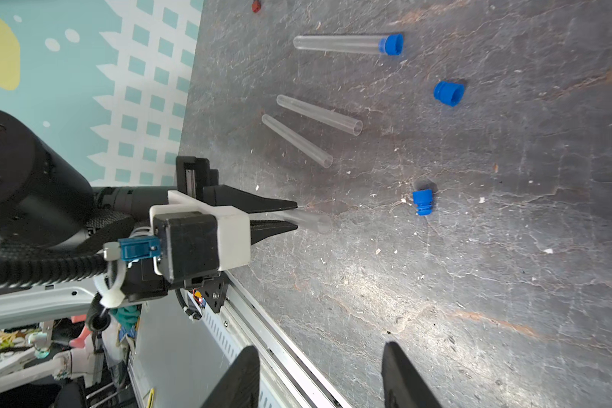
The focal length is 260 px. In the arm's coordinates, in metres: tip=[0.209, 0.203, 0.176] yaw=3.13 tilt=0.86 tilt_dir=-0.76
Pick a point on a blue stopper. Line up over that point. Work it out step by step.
Blue stopper: pixel (448, 90)
Where the gripper would land: (442, 297)
Error right in the picture ~ 0.014 m
Error up in the picture ~ 0.159 m
Picture right, in the arm's axes = (cos(yaw), sin(yaw)) = (cos(3.13), sin(3.13)) = (-1.000, 0.012)
Picture up, in the arm's axes = (-sin(yaw), cos(yaw)) = (-0.012, -1.000)
Move = error right * picture right + error up * picture up = 0.014 * (-1.000, 0.012) + 0.159 * (-0.012, -1.000) = (-0.016, -0.159) m
New position = tip + move = (0.209, 0.203) + (-0.016, -0.159) = (0.193, 0.044) m
Length of the move = sqrt((-0.016)**2 + (-0.159)**2) = 0.160 m
Lined up before the move (within 0.02 m)? 0.160 >= 0.02, so no
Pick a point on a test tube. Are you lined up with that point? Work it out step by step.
Test tube: pixel (347, 124)
Where the gripper would land: (442, 297)
Error right in the picture ~ -0.089 m
Error up in the picture ~ 0.165 m
Picture right, in the arm's axes = (cos(yaw), sin(yaw)) = (cos(3.13), sin(3.13)) = (-1.000, 0.012)
Picture up, in the arm's axes = (-sin(yaw), cos(yaw)) = (-0.012, -1.000)
Move = error right * picture right + error up * picture up = -0.089 * (-1.000, 0.012) + 0.165 * (-0.012, -1.000) = (0.087, -0.166) m
New position = tip + move = (0.209, 0.203) + (0.087, -0.166) = (0.296, 0.037) m
Length of the move = sqrt(0.087**2 + (-0.166)**2) = 0.187 m
Lined up (within 0.02 m)? 0.187 >= 0.02, so no
